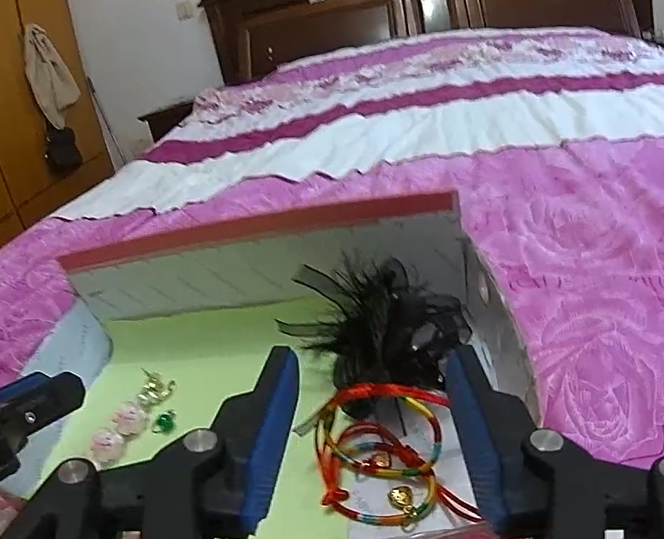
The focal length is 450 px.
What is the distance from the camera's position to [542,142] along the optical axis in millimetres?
469

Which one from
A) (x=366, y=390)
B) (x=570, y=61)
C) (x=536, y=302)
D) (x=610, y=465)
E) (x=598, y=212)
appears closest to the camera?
(x=610, y=465)

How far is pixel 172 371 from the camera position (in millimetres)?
274

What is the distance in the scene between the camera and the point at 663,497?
0.175 feet

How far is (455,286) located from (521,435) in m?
0.164

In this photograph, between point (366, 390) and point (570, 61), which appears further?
point (570, 61)

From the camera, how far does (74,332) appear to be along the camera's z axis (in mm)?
280

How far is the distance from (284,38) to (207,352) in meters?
1.765

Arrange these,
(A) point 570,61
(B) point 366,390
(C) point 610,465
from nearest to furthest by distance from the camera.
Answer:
(C) point 610,465 < (B) point 366,390 < (A) point 570,61

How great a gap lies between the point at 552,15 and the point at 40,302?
6.108ft

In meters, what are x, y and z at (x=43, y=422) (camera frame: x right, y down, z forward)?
(-0.127, 0.068, 0.155)

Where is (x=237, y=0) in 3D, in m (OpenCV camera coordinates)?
(-0.450, -1.202, 1.709)

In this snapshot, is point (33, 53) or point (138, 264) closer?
point (138, 264)

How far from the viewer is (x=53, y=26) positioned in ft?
5.749

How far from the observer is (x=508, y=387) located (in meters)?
0.179

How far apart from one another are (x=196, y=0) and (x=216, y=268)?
205.4 centimetres

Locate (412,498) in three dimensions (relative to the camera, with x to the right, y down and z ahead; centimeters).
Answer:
(3.2, 9.6, 16.6)

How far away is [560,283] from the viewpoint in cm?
24.3

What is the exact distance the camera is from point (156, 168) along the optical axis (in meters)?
0.835

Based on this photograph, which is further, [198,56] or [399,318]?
[198,56]

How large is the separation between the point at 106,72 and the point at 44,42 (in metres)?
0.427

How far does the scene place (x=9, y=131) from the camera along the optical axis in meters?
1.604

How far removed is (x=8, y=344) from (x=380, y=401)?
13.71 inches
